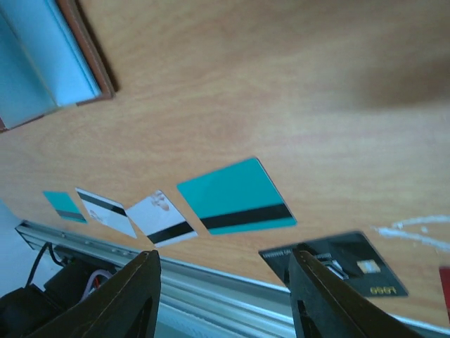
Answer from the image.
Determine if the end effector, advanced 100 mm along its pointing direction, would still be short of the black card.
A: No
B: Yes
A
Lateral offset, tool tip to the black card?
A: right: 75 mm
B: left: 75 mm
A
